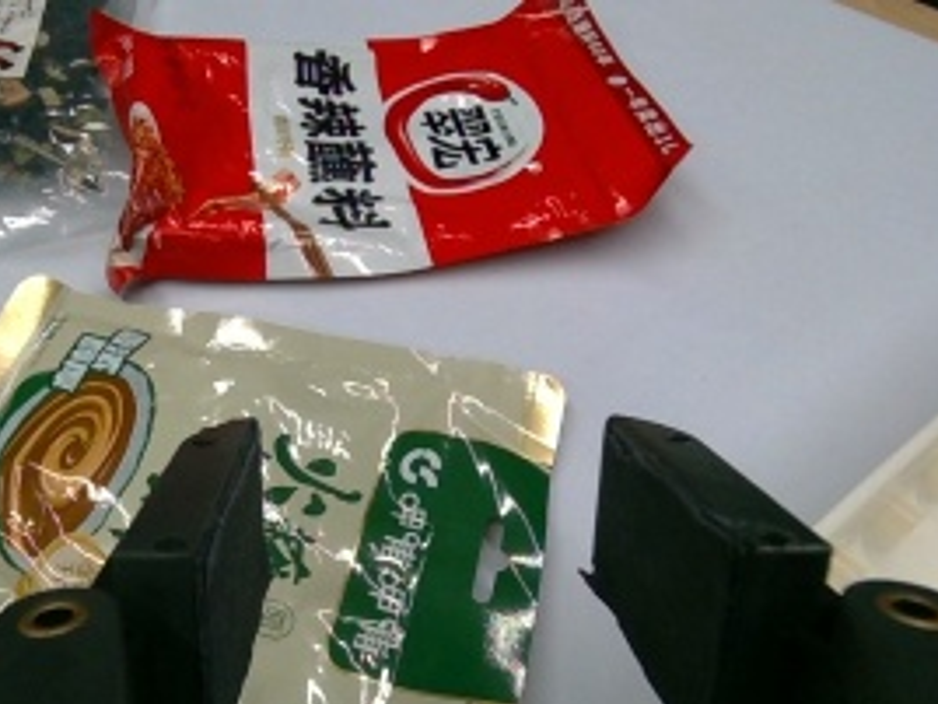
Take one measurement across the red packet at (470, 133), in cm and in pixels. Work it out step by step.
Physical span ≈ 19.7 cm
Opposite edges: (134, 151), (672, 123)
Span in pixels = √((672 − 134)² + (151 − 123)²) = 539 px
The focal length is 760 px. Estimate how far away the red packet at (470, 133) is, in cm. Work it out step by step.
Depth = focal length × physical span ÷ span in pixels = 760 × 19.7 ÷ 539 = 27.8 cm
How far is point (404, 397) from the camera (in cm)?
23.3
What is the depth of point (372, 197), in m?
0.288
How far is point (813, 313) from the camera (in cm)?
25.6
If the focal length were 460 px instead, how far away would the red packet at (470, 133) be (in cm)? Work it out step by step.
Depth = focal length × physical span ÷ span in pixels = 460 × 19.7 ÷ 539 = 16.8 cm
